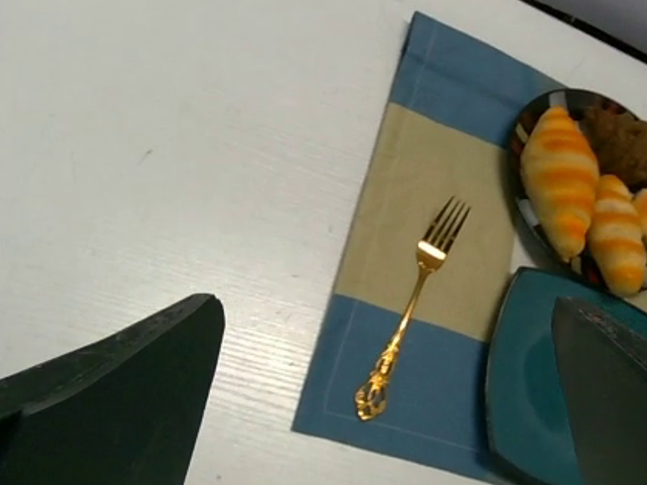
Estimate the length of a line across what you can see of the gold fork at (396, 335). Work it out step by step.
Physical size ~ 21.1 cm
Endpoints: (361, 419), (455, 200)
Size in pixels = sqrt((455 - 361)**2 + (419 - 200)**2) = 238 px
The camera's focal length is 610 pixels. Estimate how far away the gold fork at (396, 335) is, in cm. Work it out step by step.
Depth = focal length * physical size / size in pixels = 610 * 21.1 / 238 = 54.1 cm
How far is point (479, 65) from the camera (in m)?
0.62
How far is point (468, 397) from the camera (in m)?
0.50
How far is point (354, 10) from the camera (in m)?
0.60
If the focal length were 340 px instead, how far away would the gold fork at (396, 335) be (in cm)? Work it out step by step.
Depth = focal length * physical size / size in pixels = 340 * 21.1 / 238 = 30.1 cm
